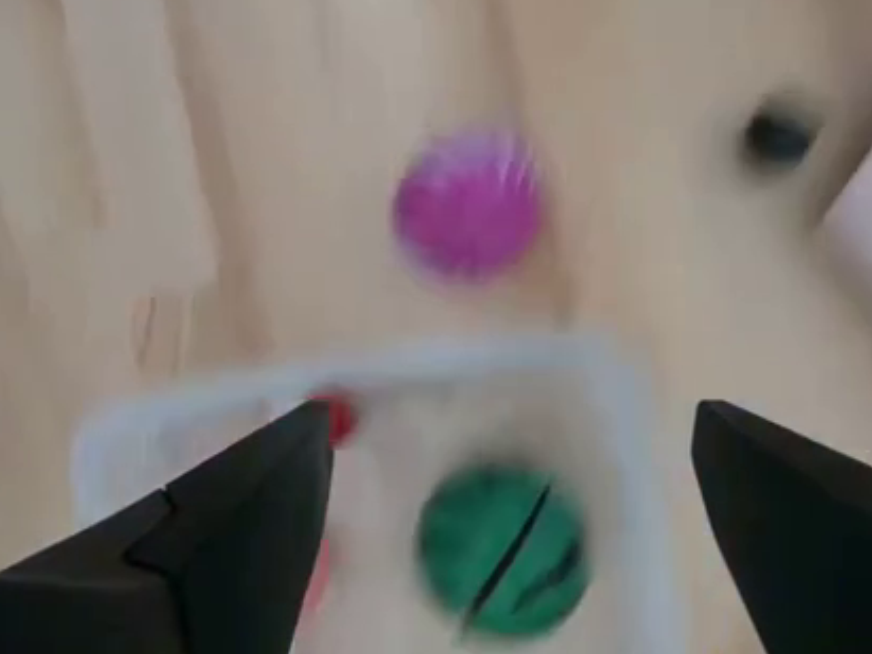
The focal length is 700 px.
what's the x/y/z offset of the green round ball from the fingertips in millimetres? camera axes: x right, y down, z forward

(5, 55, 108)

